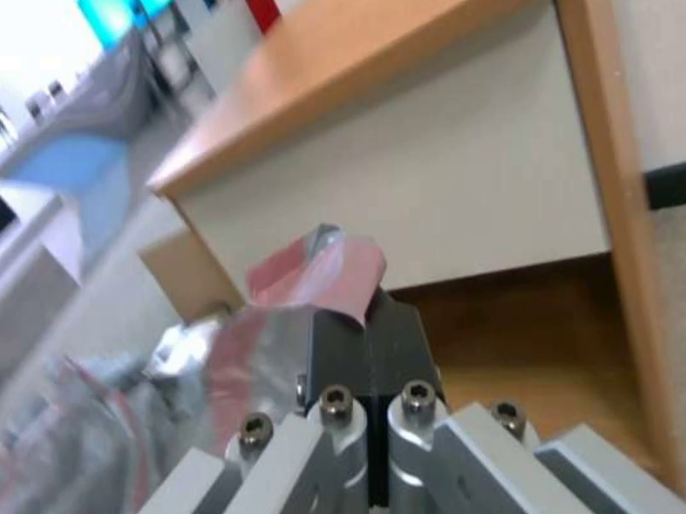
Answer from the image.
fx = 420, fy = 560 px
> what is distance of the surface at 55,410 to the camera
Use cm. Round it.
Maybe 88 cm.
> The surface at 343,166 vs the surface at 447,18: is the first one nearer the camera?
Nope
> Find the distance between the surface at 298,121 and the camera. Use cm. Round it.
Roughly 32 cm from the viewpoint.
